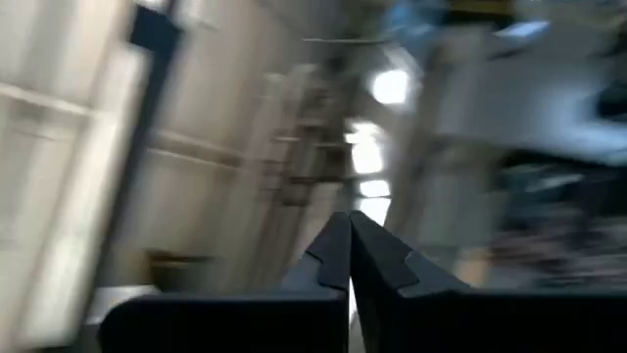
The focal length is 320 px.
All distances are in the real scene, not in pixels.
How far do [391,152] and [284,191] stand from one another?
1.089 m

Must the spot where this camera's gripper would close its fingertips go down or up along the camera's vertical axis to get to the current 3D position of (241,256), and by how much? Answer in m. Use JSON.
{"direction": "down", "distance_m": 0.699}

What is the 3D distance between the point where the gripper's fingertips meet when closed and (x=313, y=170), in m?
2.783

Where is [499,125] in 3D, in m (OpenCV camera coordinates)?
(1.823, -0.476, 3.081)

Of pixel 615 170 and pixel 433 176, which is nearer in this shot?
pixel 615 170

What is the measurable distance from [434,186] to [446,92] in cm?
93.5

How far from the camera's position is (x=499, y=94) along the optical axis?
10.064 ft

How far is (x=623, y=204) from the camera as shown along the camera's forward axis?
2.263 metres

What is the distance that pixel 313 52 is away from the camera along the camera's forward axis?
9.051 ft

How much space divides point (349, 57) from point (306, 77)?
459 mm

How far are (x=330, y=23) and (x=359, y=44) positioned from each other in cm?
31.2

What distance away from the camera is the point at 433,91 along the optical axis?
3.123m

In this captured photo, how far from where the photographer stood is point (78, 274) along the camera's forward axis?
1.618 meters

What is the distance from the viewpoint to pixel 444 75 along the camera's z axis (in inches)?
122.60

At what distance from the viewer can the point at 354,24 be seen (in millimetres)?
2824

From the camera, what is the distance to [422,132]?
310.9 cm

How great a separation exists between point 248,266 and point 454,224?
2.069 m

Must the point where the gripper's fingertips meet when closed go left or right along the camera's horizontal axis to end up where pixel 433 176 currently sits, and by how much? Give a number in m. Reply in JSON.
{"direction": "right", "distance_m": 1.200}

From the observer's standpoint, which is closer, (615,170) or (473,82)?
(615,170)

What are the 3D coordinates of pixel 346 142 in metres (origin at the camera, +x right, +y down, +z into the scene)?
(0.313, -0.287, 2.926)

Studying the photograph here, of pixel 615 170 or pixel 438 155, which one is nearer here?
pixel 615 170

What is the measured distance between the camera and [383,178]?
3.064 meters

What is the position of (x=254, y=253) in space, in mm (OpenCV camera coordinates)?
(-515, 706, 2826)

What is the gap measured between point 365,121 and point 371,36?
744 mm

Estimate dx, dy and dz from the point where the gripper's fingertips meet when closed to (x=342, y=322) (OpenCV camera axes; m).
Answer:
(-0.007, -0.003, -0.075)
